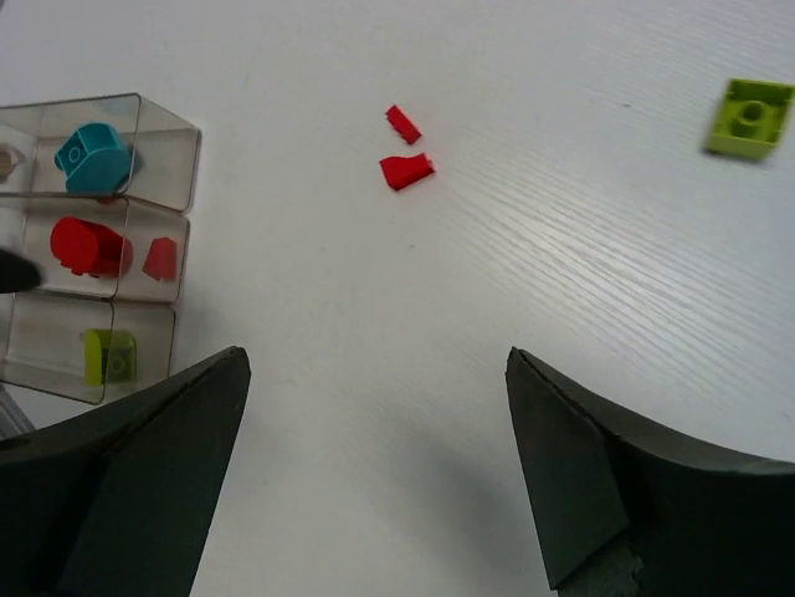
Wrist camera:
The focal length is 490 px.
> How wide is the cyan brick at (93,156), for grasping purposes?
0.062m
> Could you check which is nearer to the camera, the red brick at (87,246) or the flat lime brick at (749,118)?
the flat lime brick
